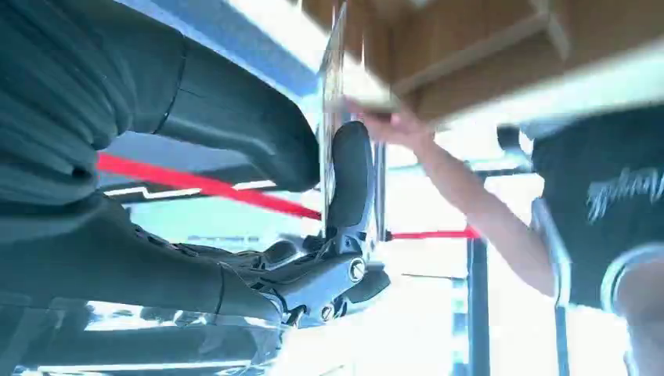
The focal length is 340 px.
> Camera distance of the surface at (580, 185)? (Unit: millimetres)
Its depth is about 719 millimetres.
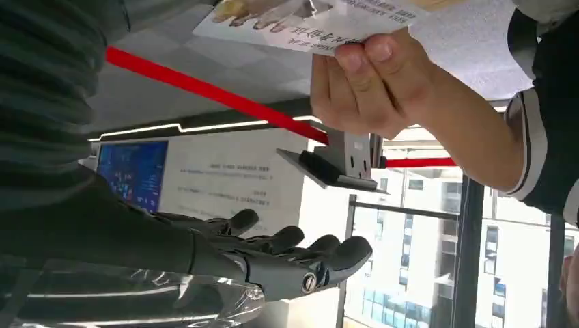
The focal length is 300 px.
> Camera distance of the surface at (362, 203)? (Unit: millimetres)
Its depth is about 4013 millimetres.
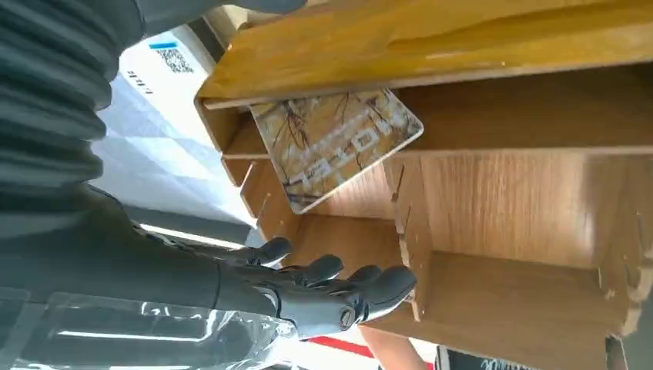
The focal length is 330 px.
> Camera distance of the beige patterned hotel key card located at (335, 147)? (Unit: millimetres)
Its depth is about 124 millimetres.
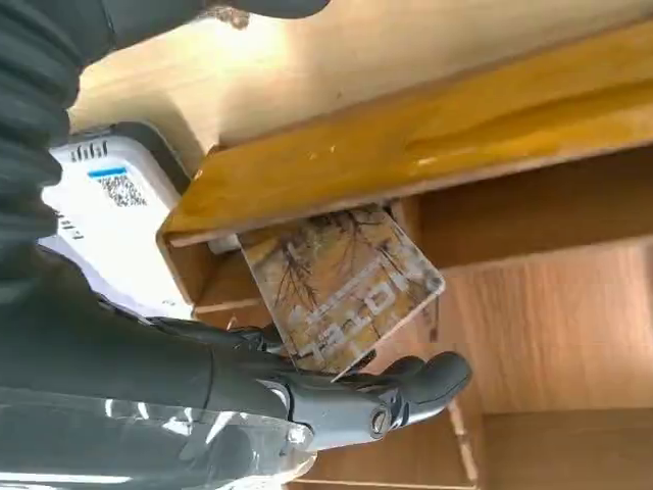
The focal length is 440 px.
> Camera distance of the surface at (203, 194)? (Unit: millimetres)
Its depth is about 194 millimetres.
